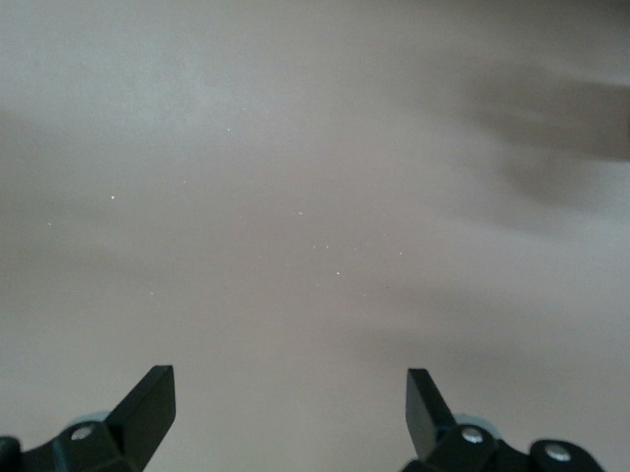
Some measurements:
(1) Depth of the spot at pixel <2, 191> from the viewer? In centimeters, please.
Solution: Close to 56.3 cm.
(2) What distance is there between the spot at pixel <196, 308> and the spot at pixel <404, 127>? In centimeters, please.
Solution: Roughly 39.0 cm in a straight line.
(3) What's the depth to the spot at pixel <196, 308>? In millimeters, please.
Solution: I'd estimate 582 mm.
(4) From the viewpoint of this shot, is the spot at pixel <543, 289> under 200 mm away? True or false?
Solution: false
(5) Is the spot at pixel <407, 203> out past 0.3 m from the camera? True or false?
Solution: true
